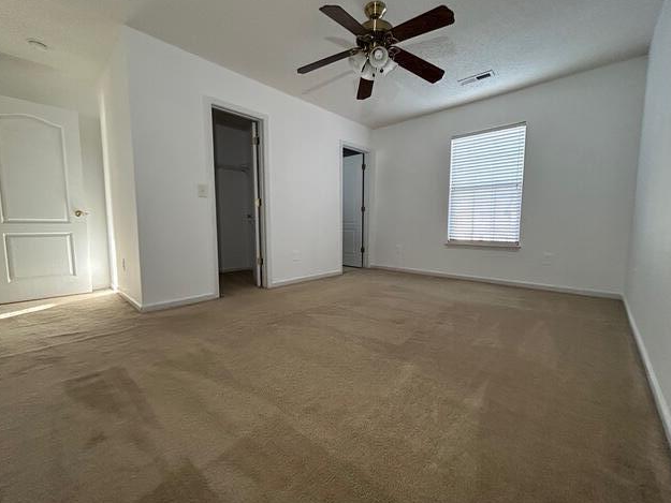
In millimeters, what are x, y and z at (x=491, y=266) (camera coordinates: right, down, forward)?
(2350, 225, 4096)

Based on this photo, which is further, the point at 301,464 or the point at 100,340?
the point at 100,340

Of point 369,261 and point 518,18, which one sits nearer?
point 518,18

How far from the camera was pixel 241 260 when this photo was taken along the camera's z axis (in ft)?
18.0

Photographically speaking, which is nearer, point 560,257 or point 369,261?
point 560,257

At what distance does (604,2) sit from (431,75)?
1.37 meters

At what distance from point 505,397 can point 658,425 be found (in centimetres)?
60

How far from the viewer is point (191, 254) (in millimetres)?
2987

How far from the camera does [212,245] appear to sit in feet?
10.2

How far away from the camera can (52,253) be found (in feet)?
10.8

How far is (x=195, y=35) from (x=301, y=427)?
337 centimetres

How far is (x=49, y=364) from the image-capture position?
5.67ft

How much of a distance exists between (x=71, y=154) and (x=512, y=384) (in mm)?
5026

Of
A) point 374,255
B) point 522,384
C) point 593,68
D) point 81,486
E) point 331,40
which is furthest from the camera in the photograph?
point 374,255

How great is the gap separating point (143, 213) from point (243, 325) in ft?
4.93

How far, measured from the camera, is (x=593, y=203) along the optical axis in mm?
3277

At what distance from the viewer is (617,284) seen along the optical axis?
3207 millimetres

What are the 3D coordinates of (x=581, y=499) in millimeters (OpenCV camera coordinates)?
(787, 793, 872)

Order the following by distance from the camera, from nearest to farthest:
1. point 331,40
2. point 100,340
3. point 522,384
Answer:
point 522,384 < point 100,340 < point 331,40

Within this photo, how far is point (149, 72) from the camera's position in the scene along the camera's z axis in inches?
103

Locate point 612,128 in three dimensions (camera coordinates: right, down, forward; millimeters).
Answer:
(3196, -1427, 3117)

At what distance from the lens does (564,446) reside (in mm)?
1089

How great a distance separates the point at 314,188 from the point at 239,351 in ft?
9.45
